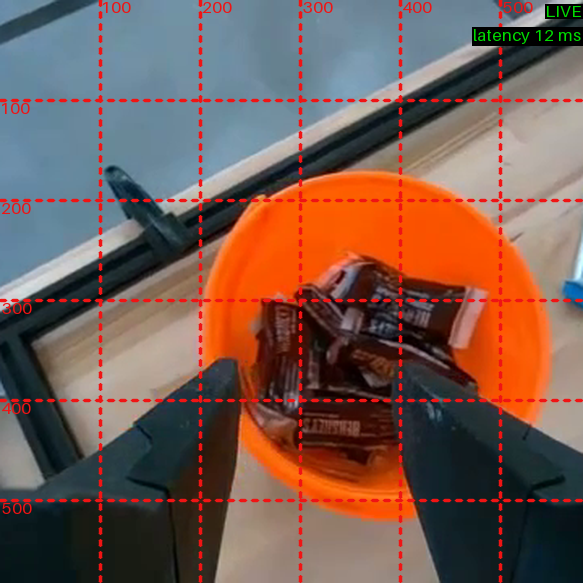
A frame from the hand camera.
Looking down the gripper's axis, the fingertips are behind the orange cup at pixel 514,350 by 12 cm.
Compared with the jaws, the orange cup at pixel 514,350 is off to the right.
